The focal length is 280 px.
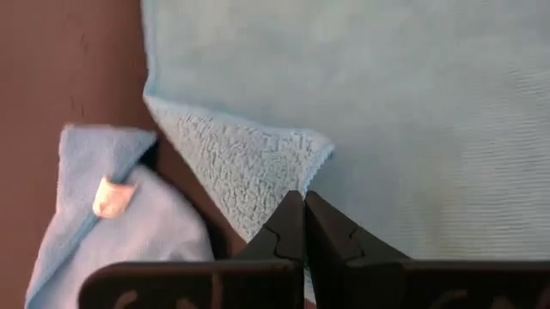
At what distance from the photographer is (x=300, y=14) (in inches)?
6.66

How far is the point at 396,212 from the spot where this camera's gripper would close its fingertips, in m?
0.06

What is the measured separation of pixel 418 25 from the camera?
0.499 ft

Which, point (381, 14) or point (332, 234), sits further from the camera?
point (381, 14)

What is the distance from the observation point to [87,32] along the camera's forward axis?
209mm

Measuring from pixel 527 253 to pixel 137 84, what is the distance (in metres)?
0.24

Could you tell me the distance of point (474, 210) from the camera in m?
0.13

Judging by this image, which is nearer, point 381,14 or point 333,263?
point 333,263

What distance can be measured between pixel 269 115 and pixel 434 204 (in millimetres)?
100

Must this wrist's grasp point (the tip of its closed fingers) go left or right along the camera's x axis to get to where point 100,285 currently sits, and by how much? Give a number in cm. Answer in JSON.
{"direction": "left", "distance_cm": 3.3}

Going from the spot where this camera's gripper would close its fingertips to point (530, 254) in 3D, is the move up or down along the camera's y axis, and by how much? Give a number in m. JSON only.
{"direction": "down", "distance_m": 0.025}

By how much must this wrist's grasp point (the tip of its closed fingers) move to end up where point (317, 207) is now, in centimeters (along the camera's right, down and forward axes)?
(0.3, -0.3, -2.1)

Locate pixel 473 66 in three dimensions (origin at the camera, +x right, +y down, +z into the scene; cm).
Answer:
(10.1, -4.7, 14.3)

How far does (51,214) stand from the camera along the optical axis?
0.637 ft

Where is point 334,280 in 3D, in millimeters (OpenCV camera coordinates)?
(14, 29, 66)

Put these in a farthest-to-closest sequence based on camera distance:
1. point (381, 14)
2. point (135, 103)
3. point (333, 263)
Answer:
point (135, 103) > point (381, 14) > point (333, 263)

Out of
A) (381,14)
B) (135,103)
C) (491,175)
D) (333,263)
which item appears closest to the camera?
(333,263)

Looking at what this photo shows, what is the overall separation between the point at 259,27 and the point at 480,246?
6.71 inches

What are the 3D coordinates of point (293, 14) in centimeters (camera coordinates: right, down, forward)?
(1.0, -8.8, 17.0)

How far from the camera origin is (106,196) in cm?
16.0

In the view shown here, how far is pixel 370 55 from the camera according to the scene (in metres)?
0.16

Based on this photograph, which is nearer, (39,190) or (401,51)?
(401,51)

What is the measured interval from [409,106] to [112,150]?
0.17m

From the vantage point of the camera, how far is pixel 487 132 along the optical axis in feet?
0.45

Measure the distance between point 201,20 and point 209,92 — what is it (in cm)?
5.2

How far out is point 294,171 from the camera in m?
0.12

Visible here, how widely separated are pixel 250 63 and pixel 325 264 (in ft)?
0.44
